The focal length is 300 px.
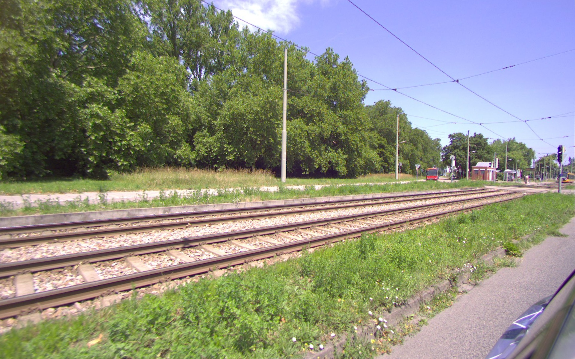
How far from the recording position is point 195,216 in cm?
884

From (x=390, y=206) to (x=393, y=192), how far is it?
6654 mm

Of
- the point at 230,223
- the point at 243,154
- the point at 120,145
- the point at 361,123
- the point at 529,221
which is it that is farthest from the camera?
the point at 361,123

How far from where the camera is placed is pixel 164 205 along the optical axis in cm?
918

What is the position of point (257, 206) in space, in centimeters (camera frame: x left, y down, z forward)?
(91, 103, 1043)

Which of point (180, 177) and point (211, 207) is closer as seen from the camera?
point (211, 207)

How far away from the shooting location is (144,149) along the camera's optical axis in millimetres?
25800

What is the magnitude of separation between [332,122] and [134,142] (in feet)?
94.8

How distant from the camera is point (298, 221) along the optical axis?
7363 mm

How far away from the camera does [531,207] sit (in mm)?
11036

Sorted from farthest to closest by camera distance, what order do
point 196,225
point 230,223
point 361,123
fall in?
point 361,123 → point 230,223 → point 196,225

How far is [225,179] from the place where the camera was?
18389 millimetres

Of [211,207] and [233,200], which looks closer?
[211,207]

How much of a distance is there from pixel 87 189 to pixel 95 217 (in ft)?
18.3

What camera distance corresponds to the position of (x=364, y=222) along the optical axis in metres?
8.68

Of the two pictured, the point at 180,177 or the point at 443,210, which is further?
the point at 180,177

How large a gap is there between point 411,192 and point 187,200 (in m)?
15.9

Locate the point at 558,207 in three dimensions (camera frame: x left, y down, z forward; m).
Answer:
(-10.12, 1.10, 10.96)

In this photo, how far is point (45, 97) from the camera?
701 inches

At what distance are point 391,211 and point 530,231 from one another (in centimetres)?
409

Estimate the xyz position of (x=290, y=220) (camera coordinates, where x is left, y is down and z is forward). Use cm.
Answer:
(-19, 121, 835)

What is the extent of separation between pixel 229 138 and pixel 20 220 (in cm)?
3437

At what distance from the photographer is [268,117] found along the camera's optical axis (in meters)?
36.1
